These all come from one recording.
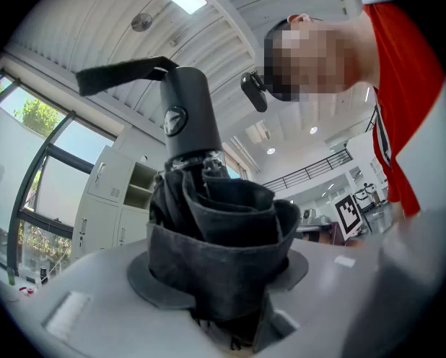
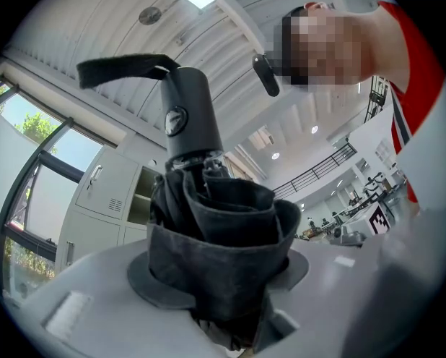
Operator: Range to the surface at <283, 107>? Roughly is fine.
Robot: Roughly 5 feet.
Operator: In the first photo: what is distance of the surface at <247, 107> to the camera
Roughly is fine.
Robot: That's 5 feet.
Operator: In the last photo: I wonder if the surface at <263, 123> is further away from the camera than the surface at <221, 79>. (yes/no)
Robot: Yes.
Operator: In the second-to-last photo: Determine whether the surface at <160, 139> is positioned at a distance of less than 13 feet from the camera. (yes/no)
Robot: Yes.
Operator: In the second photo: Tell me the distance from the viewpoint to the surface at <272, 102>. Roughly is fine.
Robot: 5 feet.
